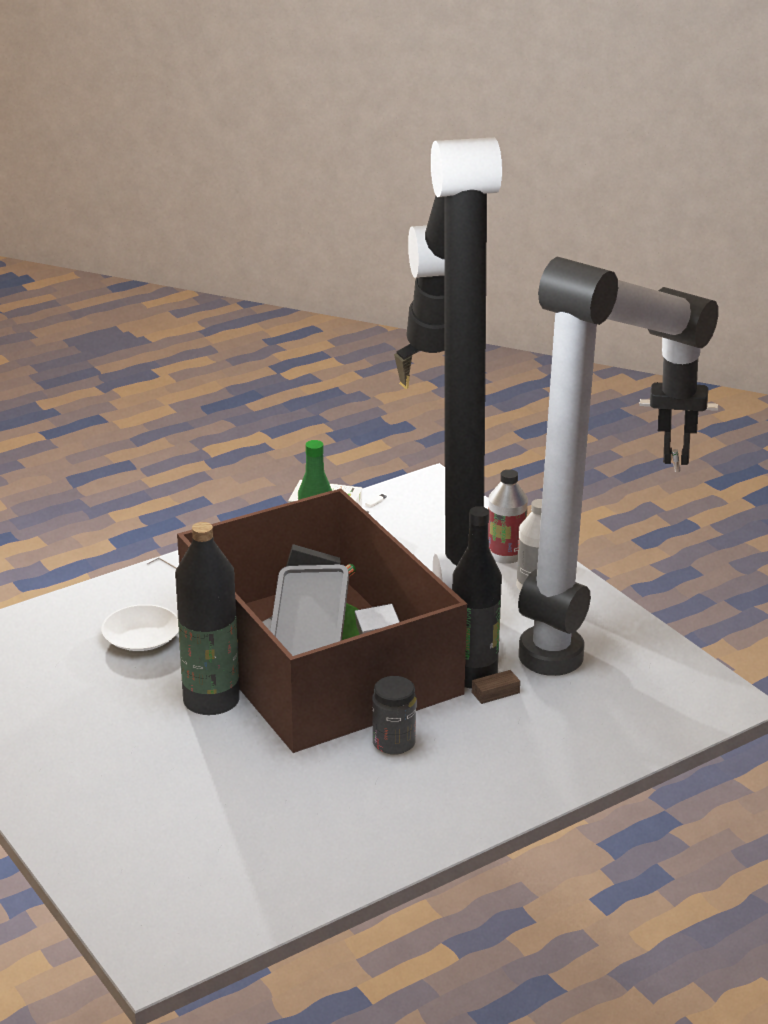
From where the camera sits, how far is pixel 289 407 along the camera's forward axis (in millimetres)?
5541

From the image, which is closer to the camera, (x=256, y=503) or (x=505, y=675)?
(x=505, y=675)

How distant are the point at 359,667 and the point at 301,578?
0.242m

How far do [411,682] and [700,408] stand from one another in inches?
27.86

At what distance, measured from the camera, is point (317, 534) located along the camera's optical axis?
3.104 metres

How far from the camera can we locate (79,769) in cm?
272.0

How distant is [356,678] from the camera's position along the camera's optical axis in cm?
275.1

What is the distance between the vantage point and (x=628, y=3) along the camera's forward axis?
5218mm

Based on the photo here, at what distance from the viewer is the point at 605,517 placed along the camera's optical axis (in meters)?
4.999

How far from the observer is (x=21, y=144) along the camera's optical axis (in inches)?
246.19

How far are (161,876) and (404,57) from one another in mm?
3583

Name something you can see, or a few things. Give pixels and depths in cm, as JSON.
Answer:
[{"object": "bottle", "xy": [479, 598], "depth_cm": 281.0}]

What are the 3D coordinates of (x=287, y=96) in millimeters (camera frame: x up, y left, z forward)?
(1299, 302, 5776)

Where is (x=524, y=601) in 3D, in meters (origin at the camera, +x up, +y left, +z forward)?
(-0.140, -0.220, 2.898)

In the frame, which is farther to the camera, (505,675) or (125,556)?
(125,556)

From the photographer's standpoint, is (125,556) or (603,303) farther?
(125,556)

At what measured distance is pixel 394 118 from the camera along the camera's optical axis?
18.602ft

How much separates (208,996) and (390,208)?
301.6 centimetres
